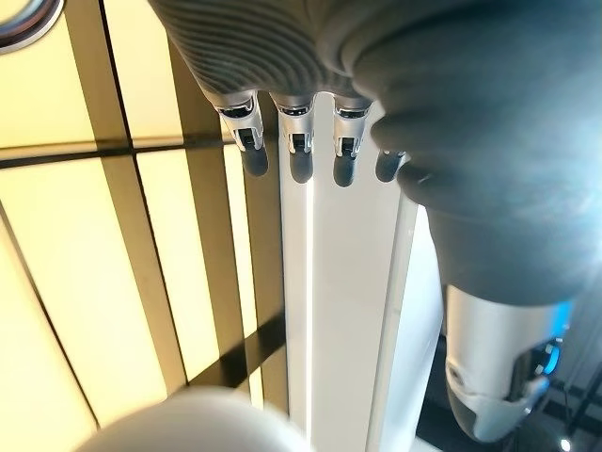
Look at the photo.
Which is at a greater distance from the camera, the point at (182, 43) or the point at (362, 84)? Answer in a sentence.
=> Of the pair the point at (182, 43) and the point at (362, 84), the one farther out is the point at (182, 43).
Does the point at (452, 302) sit beyond the 12 centimetres mark from the camera? Reply YES or NO.
=> NO
Say the depth of the point at (297, 56). No need to be exact. Answer in a sentence.
=> Looking through the camera, the point at (297, 56) is about 8 centimetres away.
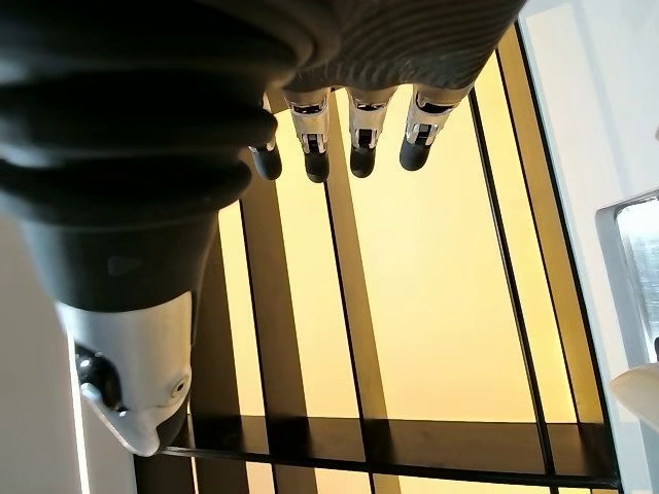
Which is at a greater distance from the camera, the point at (451, 68) or the point at (45, 181)? Answer in a sentence.
=> Of the pair the point at (451, 68) and the point at (45, 181), the one farther out is the point at (451, 68).
Does the point at (141, 341) sit beyond the 17 centimetres mark from the camera? Reply YES or NO.
=> NO
Say the depth of the point at (75, 322). No need to be exact. Answer in a sentence.
=> Looking through the camera, the point at (75, 322) is about 7 centimetres away.
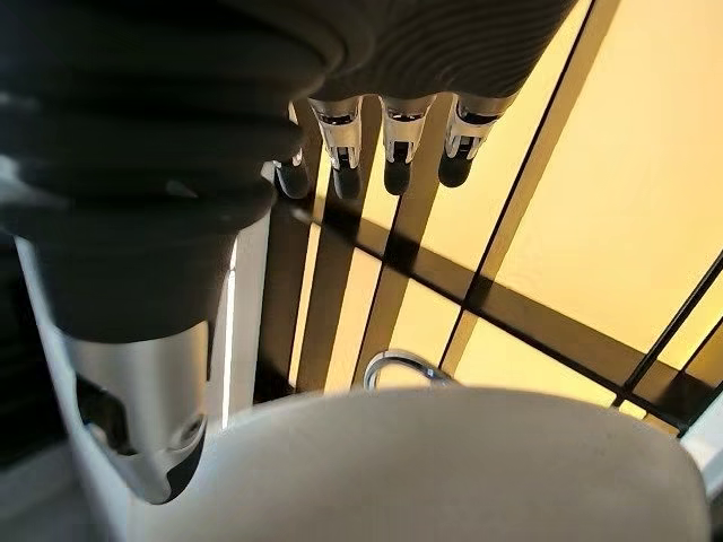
Which is at a greater distance from the camera, the point at (185, 279) or the point at (373, 488)? Answer in a sentence.
=> Of the pair the point at (185, 279) and the point at (373, 488), the one farther out is the point at (373, 488).
Does the point at (436, 61) sit beyond the 18 centimetres mark from the camera? Reply YES or NO.
=> NO
Say the depth of the point at (577, 470). No need to be exact. Answer in a sentence.
=> Looking through the camera, the point at (577, 470) is about 11 centimetres away.
